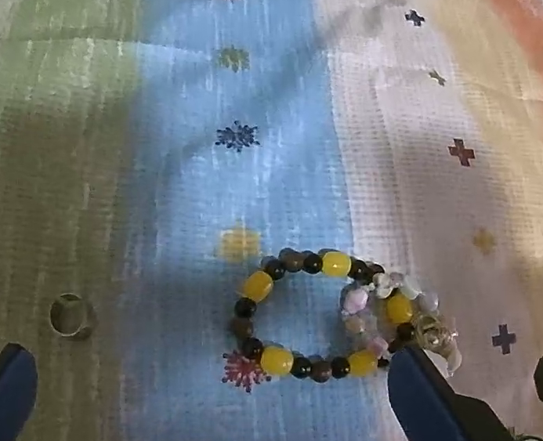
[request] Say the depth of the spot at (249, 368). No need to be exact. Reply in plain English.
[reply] It's about 8 inches away.
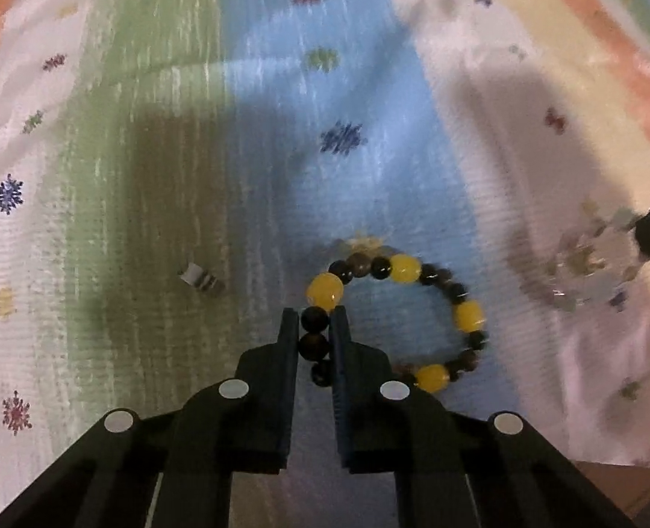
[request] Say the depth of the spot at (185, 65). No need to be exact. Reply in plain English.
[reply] It's about 7 inches away.
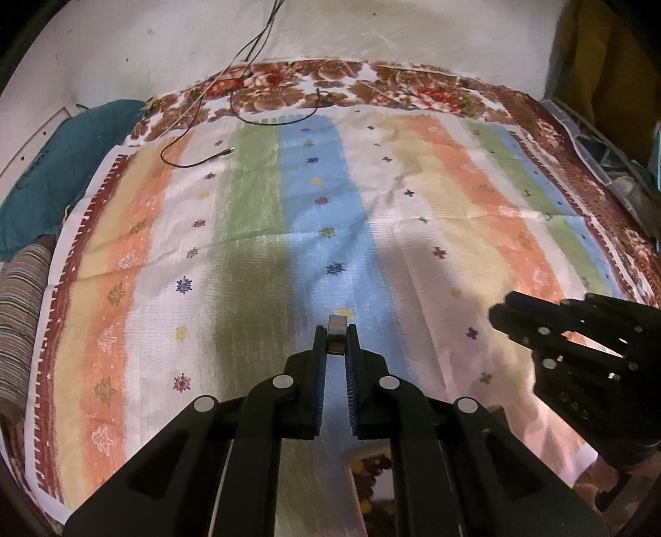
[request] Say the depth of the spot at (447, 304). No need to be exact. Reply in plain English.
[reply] It's about 11 inches away.
